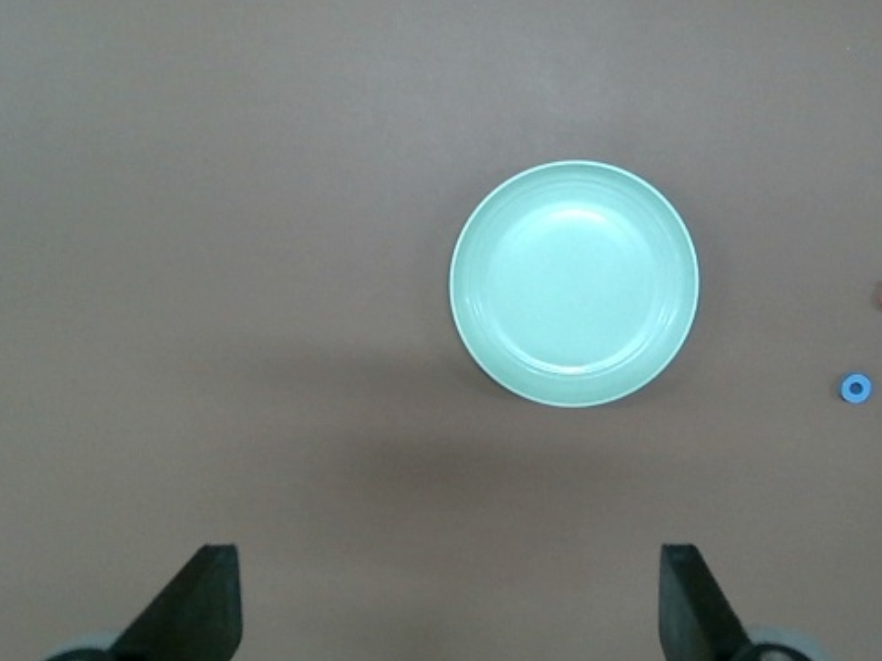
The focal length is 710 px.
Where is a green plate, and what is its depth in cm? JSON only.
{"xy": [574, 268], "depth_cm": 58.3}
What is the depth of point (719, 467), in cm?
61.0
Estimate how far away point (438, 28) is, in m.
0.568
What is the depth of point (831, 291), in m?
0.592
